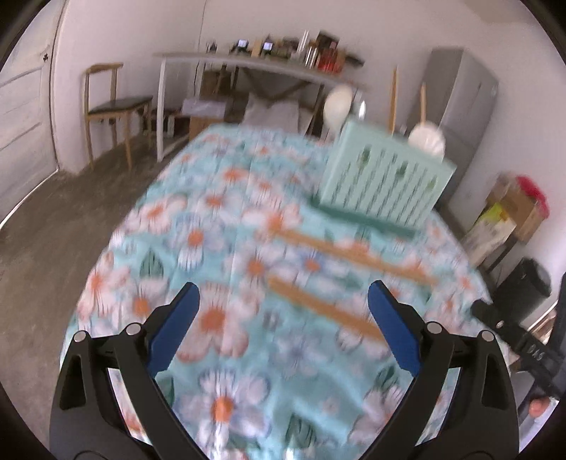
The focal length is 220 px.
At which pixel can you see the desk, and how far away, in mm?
[198,226], 213 mm

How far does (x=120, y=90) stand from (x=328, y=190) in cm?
180.8

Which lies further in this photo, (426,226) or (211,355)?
(426,226)

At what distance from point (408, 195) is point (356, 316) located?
19.5 centimetres

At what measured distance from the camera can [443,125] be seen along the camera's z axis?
142.8 centimetres

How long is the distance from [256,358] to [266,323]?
0.031 m

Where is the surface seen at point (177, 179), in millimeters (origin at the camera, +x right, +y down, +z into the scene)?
(-156, -66, 287)

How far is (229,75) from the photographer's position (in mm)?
1676

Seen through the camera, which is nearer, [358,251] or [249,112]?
[358,251]

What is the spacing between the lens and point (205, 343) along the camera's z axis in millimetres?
136

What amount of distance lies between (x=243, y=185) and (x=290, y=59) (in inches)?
50.19

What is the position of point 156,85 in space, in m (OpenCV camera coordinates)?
(-1.195, -1.313, 1.463)

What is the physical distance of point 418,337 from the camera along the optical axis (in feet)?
0.196

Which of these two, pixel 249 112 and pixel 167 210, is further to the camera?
pixel 249 112

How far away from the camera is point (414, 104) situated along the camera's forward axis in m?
1.827

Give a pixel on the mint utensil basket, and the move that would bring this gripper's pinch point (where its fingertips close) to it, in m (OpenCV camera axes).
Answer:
[386, 184], offset (0.139, -0.090, 0.140)

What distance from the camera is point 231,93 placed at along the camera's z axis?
5.900 ft

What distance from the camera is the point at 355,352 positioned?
0.158 metres

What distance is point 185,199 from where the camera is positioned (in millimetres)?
231
